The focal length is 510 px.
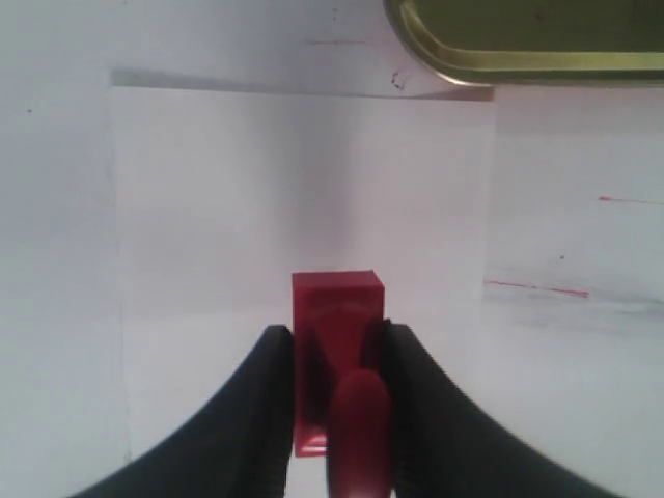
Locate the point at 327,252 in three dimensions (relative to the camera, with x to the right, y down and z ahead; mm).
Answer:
(-1, 8, 155)

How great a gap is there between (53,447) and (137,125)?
0.348 ft

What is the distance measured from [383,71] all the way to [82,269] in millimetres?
106

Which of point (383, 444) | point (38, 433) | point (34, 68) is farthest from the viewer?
point (38, 433)

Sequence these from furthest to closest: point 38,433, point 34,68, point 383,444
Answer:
point 38,433, point 34,68, point 383,444

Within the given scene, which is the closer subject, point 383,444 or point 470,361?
point 383,444

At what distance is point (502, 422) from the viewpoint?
0.170 metres

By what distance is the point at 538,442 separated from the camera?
172 mm

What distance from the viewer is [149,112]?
145 mm

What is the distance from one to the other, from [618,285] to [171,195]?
141 mm

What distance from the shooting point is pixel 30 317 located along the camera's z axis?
0.156 m

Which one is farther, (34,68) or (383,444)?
(34,68)

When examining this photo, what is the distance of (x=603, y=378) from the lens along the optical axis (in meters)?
0.168

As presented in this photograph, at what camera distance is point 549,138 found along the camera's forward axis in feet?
0.501

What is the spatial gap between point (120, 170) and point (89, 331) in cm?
5.1

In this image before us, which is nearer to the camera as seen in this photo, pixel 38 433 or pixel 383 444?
pixel 383 444

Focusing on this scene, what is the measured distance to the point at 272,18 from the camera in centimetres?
14.2

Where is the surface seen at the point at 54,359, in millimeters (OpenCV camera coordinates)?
(-85, 41, 158)

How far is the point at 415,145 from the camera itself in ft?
0.493

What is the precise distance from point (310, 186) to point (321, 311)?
5.0 centimetres

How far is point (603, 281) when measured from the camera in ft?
0.531

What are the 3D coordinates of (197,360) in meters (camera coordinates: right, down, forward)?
(-0.042, 0.042, 0.160)

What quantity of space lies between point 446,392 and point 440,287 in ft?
0.246
